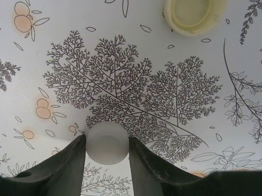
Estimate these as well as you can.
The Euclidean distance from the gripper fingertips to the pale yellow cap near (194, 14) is 0.101 meters.
